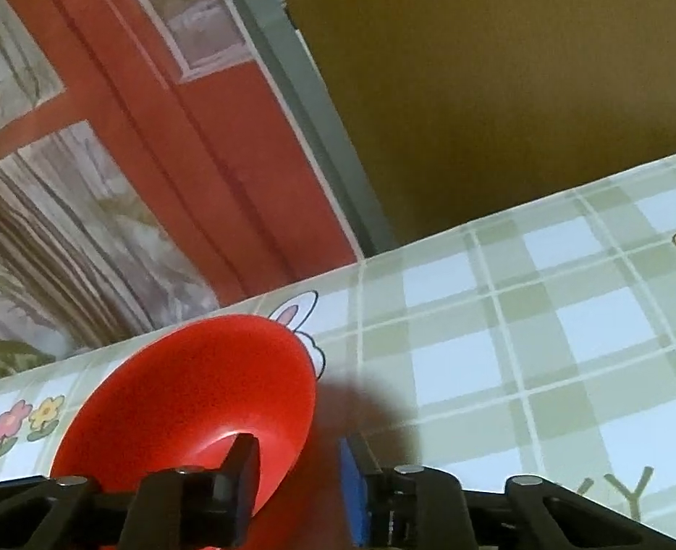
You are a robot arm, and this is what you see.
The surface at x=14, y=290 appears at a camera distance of 37 centimeters.
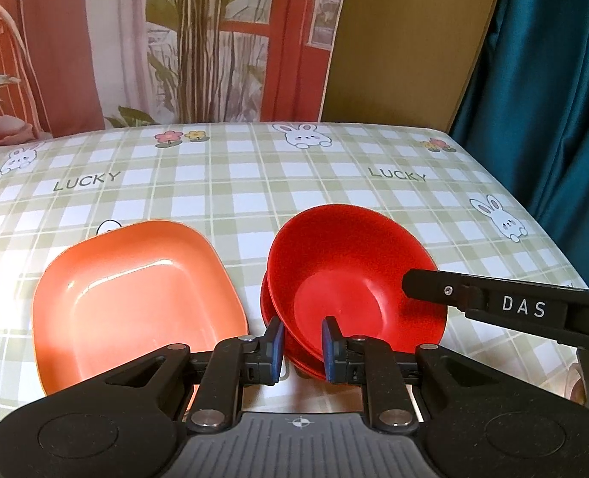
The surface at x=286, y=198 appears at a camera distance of 35 centimeters.
